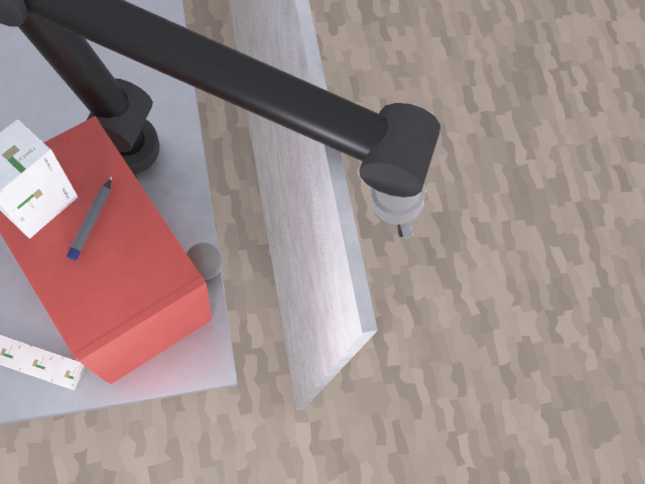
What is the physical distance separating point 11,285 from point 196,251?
1.076 feet

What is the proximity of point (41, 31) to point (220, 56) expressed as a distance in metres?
0.273

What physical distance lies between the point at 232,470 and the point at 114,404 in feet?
2.270

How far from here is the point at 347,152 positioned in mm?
916

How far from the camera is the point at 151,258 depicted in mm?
988

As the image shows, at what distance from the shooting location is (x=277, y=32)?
4.048 feet

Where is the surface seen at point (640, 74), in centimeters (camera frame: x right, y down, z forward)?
(105.7, -55.8, 231.4)

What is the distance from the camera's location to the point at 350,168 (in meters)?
2.079

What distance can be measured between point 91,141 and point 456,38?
5.106 feet

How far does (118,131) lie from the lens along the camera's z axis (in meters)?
1.139

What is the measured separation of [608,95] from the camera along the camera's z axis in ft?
7.454

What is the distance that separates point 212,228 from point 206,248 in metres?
0.088

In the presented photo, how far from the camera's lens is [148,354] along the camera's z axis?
1143mm

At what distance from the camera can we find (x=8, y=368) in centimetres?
115.0

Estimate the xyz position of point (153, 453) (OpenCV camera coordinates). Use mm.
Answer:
(-430, 537, 1756)

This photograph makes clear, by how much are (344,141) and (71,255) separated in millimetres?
412

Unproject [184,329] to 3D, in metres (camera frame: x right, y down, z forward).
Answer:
(-0.229, 0.145, 1.148)

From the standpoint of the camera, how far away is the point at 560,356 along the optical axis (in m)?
1.964
